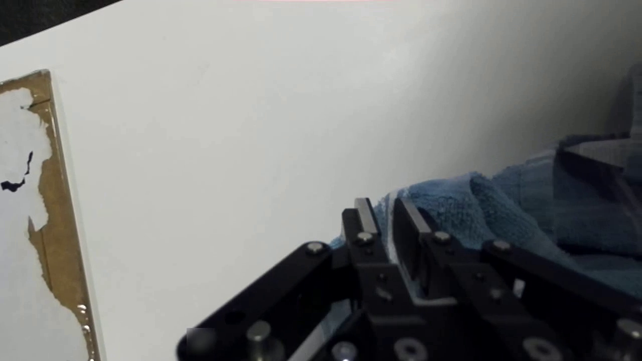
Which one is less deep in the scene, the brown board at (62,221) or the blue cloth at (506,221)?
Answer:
The blue cloth.
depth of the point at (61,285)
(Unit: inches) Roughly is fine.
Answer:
10 inches.
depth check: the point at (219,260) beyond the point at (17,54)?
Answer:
No.
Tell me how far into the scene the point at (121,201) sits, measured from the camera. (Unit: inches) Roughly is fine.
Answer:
10 inches.
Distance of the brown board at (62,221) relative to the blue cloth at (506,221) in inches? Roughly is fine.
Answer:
11 inches.
